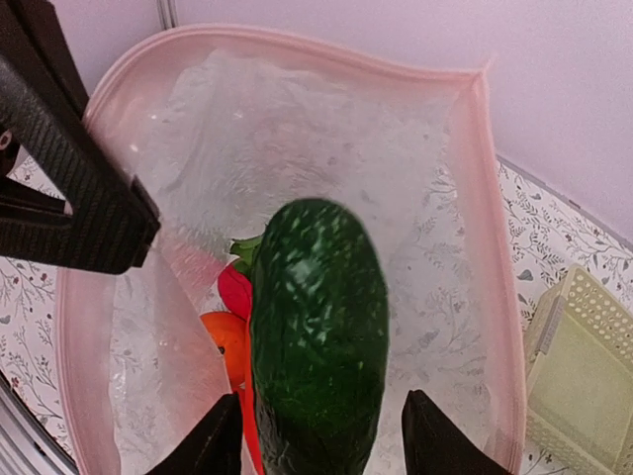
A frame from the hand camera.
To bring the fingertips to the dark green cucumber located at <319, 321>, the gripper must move 1mm left, 35mm up and 1mm forward.
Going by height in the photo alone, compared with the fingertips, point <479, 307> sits higher.
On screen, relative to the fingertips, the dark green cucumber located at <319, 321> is higher.
